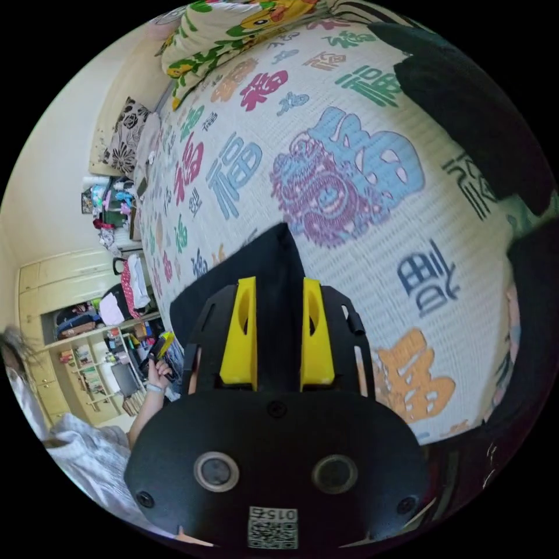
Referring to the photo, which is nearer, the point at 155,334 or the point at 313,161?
the point at 313,161

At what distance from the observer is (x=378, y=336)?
0.561ft

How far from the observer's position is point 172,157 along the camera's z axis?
438 millimetres

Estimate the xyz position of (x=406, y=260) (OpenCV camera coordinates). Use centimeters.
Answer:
(13.2, -2.5, 14.2)

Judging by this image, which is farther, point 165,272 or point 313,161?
point 165,272

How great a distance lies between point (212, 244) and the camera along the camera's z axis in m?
0.328

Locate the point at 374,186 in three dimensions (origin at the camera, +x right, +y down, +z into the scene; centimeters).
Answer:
(10.2, -10.7, 14.5)

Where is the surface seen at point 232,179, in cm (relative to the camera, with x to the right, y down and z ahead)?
(-9.1, -19.5, 26.1)

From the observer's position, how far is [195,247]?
37.9 centimetres

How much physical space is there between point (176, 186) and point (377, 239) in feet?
1.957

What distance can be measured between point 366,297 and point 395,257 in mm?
56

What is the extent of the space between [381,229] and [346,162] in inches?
3.55

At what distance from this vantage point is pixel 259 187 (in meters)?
0.231

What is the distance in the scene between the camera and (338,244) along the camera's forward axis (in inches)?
7.19

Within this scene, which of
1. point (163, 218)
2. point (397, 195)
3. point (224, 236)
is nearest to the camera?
point (397, 195)

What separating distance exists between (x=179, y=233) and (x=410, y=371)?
2.029 feet

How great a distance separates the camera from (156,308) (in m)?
2.115

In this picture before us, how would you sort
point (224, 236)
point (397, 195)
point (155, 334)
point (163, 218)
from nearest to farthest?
point (397, 195), point (224, 236), point (163, 218), point (155, 334)

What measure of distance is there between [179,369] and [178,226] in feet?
2.266

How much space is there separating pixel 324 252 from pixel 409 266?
0.101 m

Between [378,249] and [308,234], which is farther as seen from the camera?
[308,234]

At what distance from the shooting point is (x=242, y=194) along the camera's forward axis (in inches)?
9.97

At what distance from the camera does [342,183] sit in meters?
0.164
